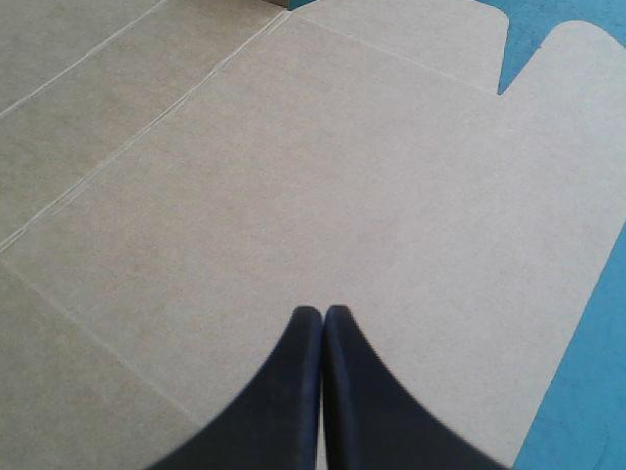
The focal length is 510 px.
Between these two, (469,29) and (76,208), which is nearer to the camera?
(76,208)

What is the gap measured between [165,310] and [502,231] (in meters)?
0.191

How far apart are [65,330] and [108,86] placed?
0.595ft

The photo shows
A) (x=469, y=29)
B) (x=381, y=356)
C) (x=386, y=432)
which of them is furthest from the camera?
(x=469, y=29)

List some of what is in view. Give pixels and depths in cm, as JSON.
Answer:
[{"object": "wide lid panel", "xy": [325, 171], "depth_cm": 31.6}]

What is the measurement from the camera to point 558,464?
0.231 metres

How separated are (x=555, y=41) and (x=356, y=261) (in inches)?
9.68

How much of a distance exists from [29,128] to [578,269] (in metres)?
0.349

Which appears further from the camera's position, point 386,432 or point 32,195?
point 32,195

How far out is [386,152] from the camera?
323 mm

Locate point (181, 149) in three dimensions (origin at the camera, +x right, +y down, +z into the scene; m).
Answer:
(-0.085, -0.055, 0.326)

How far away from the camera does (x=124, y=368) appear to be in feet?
0.826

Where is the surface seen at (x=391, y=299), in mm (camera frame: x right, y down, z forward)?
(42, 34, 270)

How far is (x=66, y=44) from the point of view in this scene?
38.1 cm

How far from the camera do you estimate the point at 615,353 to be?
255 mm

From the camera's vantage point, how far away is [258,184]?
0.311 m

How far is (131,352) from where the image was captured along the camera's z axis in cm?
25.6

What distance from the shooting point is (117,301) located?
271 mm
